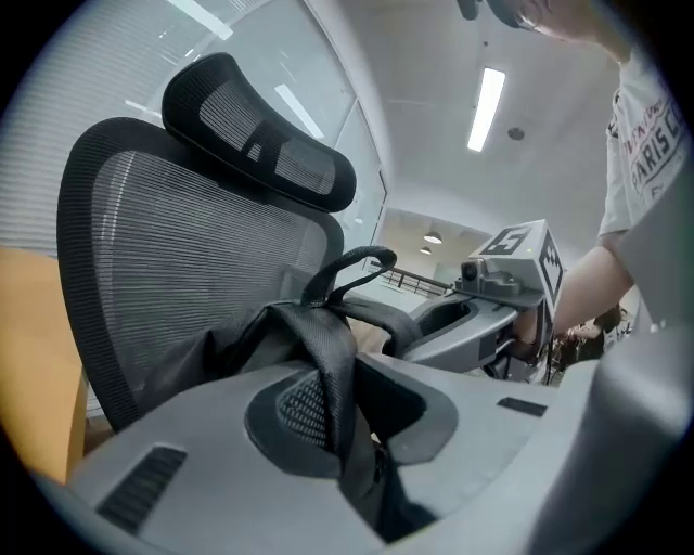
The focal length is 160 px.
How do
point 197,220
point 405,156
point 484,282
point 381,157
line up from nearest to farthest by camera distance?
point 484,282
point 197,220
point 381,157
point 405,156

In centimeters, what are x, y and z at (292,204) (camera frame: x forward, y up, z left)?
(32.2, 15.3, 11.7)

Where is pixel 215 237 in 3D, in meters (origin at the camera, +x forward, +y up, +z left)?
(0.211, 0.060, 0.205)

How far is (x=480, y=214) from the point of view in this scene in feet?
7.697

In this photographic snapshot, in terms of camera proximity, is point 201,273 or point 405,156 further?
point 405,156

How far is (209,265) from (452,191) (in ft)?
11.364

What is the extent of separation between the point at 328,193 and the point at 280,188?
10.0 cm

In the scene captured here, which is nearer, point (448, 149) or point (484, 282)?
point (484, 282)

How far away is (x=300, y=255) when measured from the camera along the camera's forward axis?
0.376 meters

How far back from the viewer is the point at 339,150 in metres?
1.142

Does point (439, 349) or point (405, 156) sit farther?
point (405, 156)

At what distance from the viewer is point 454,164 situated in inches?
88.33

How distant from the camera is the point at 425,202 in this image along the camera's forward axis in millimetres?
2686

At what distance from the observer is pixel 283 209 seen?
311mm

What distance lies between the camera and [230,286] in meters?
0.255

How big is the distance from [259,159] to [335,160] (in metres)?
0.161

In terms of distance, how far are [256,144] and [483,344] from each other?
0.364 m

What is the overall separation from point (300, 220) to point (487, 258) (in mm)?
348

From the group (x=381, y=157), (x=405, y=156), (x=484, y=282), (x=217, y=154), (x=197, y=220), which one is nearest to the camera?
(x=484, y=282)

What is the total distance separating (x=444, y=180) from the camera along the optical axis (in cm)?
249.5

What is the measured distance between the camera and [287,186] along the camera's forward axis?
268 mm

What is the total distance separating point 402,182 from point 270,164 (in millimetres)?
3218

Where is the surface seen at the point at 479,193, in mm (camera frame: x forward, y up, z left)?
(2292, 1497, -2396)
